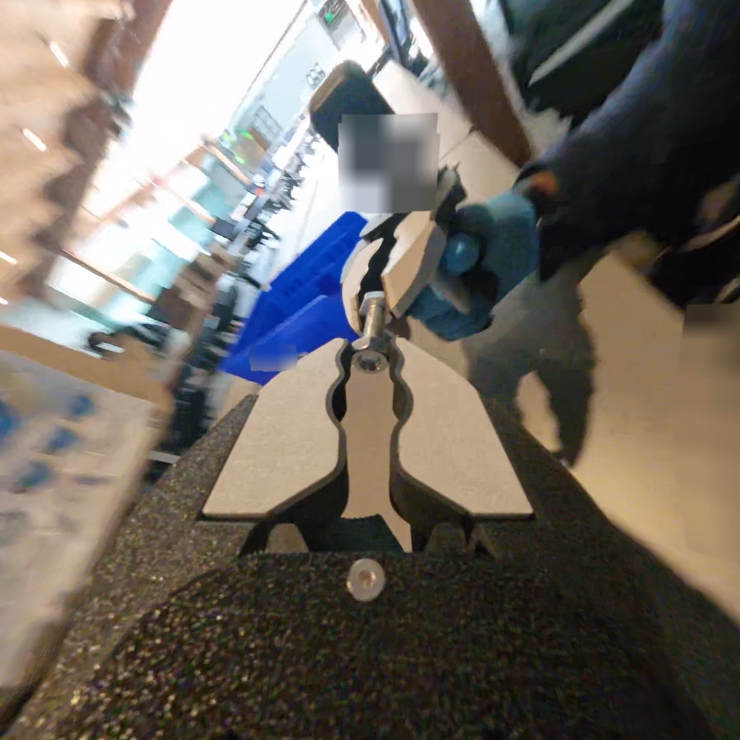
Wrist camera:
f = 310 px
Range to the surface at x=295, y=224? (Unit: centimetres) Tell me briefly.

Close to 134 cm.

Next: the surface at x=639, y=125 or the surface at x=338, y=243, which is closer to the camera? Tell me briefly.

The surface at x=639, y=125, by the look of it.

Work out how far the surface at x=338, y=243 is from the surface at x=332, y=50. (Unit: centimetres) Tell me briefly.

About 640 cm, straight-line.

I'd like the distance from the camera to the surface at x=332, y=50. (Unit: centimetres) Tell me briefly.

About 481 cm from the camera.

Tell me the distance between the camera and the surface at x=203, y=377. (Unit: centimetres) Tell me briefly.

365 cm.

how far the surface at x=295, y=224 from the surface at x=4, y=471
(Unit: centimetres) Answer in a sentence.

It's about 126 cm.

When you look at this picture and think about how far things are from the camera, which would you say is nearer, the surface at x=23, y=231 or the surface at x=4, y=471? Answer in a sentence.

It's the surface at x=4, y=471.

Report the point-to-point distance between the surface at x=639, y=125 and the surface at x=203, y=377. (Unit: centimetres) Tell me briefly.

Somewhere around 405 cm.

